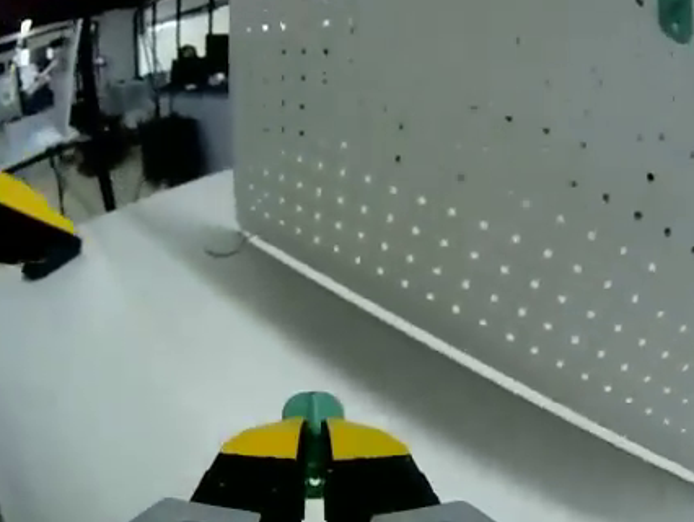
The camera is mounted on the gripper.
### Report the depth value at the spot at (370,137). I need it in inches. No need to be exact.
The camera is 10 inches from the spot at (370,137).

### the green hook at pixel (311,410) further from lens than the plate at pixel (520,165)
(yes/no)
no

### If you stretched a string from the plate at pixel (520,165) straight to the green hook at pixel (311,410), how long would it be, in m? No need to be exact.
I'd say 0.19 meters.

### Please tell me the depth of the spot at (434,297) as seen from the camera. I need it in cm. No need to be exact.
About 29 centimeters from the camera.

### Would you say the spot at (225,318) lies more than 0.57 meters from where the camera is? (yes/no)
no

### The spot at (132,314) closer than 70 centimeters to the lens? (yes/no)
yes

